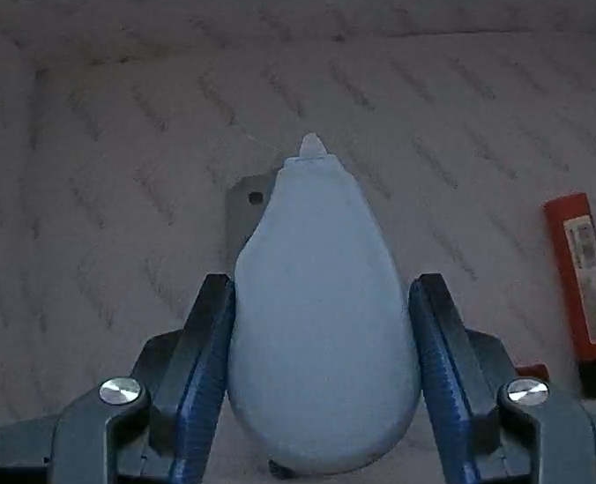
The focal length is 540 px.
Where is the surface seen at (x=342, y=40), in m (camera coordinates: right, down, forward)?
(0.018, -0.082, 0.208)

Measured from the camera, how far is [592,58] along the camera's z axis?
21.7 centimetres

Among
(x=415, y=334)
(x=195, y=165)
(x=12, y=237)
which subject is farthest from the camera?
(x=195, y=165)

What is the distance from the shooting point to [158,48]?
0.196m

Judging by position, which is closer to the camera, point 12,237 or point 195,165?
point 12,237

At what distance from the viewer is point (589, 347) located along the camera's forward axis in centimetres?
18.5

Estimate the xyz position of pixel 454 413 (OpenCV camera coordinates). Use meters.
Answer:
(0.025, 0.029, 0.082)

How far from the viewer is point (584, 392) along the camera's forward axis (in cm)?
18.7

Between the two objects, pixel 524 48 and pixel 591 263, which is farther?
pixel 524 48

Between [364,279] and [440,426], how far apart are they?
0.038m

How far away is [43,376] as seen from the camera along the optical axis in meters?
0.176

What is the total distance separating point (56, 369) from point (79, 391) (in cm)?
1.1

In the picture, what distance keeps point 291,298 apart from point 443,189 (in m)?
0.108

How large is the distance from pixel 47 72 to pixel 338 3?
121mm

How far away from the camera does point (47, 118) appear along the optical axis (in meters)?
0.194

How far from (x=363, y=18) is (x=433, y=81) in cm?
3.9

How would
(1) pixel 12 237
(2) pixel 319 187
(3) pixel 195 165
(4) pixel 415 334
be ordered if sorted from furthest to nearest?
(3) pixel 195 165 > (1) pixel 12 237 > (2) pixel 319 187 > (4) pixel 415 334

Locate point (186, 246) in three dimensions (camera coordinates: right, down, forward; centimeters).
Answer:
(-4.0, 0.2, 19.1)

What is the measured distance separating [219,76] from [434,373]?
5.86 inches

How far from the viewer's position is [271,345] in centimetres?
11.0

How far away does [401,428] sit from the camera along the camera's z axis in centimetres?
10.2

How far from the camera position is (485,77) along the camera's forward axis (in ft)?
0.691
